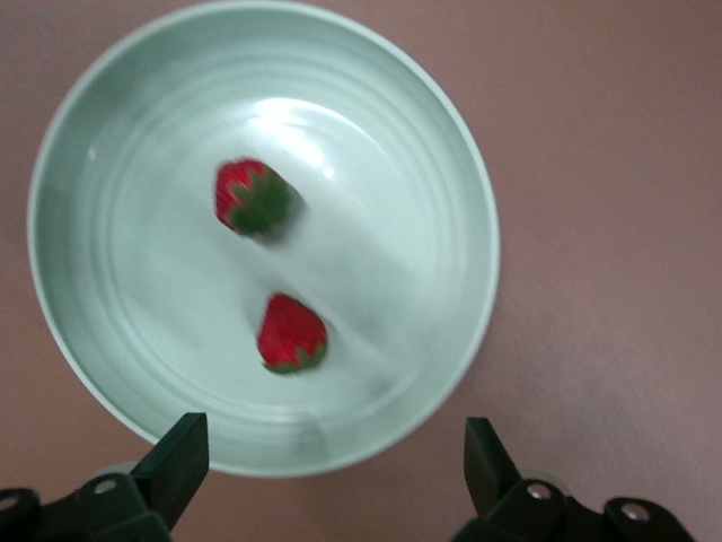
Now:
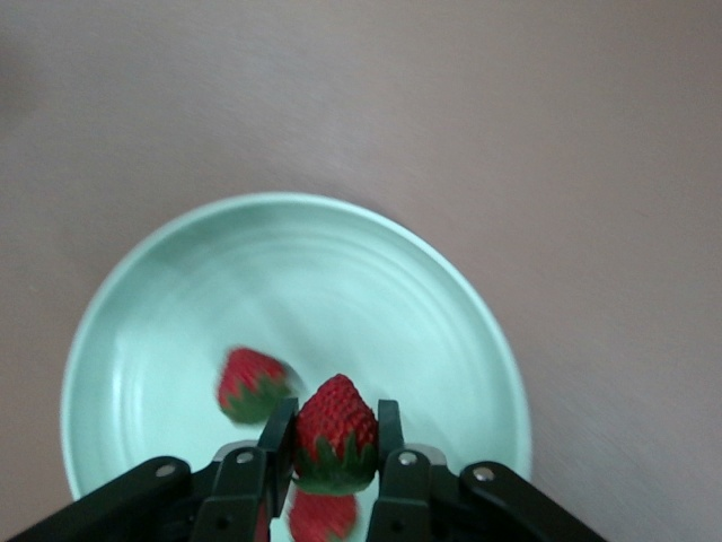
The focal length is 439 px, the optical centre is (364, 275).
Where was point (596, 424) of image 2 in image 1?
[536, 230]
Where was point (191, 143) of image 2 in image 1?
out of view
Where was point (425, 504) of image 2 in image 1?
on the gripper
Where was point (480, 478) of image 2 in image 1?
on the gripper
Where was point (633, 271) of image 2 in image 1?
[567, 73]
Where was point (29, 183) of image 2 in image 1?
out of view
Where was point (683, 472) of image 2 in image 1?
[616, 267]
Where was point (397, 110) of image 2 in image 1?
out of view
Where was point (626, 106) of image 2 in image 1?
out of view
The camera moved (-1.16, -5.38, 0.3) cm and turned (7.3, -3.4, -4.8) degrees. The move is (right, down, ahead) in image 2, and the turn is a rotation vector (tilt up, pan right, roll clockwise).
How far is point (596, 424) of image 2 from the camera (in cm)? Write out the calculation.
In image 1: (536, 230)
Lens distortion: small
Without the rotation = (536, 230) rotated by (-7.3, 3.4, 4.8) degrees = (567, 302)
Disparity in y = 302 − 424 = -122 px
Pixels from centre = 302 − 275 = 27 px
Depth = (focal length × move down − pixels from centre × move ahead) ÷ disparity = (439 × (-5.38) − 27 × 0.3) ÷ (-122) = (-2361.82 − 8.1) ÷ (-122) = -2369.92 ÷ (-122) = 19.4 cm
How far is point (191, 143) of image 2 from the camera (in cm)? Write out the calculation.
In image 1: out of view, so can't triangulate
Estimated depth ≈ 21.1 cm
